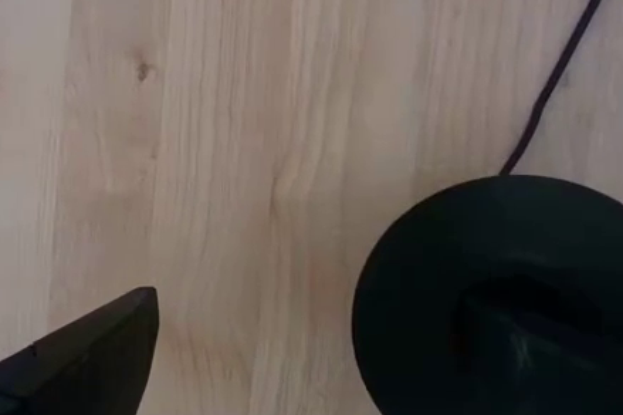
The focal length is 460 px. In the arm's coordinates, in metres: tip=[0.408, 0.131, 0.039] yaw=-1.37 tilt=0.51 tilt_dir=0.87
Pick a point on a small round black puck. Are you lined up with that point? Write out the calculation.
Small round black puck: at (413, 297)
Where the gripper would land: (340, 294)
Offset right in the picture ~ 0.024 m
Offset up in the picture ~ 0.002 m
Picture right, in the arm's axes = (cos(yaw), sin(yaw)) = (cos(-1.37), sin(-1.37)) = (0.199, -0.980)
Picture up, in the arm's axes = (-sin(yaw), cos(yaw)) = (0.980, 0.199)
Move = offset right * picture right + offset up * picture up = 0.024 * (0.199, -0.980) + 0.002 * (0.980, 0.199) = (0.007, -0.023) m
Target = tip + move = (0.408, 0.131) + (0.007, -0.023) = (0.415, 0.108) m
Length of the move = sqrt(0.007**2 + (-0.023)**2) = 0.024 m
Lined up (within 0.02 m)? 0.024 >= 0.02, so no
